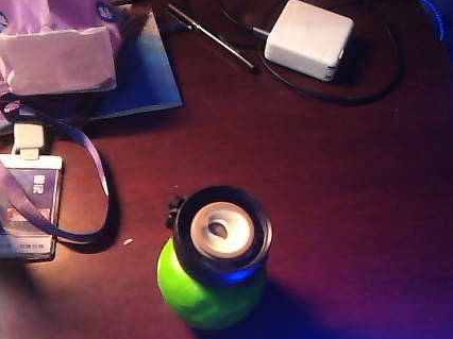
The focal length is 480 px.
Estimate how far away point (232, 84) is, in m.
0.52
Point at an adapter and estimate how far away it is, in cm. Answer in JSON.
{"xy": [308, 36], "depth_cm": 52.2}
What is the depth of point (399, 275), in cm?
42.0
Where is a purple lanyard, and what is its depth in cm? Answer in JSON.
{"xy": [1, 176], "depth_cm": 43.3}
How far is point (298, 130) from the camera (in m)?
0.50
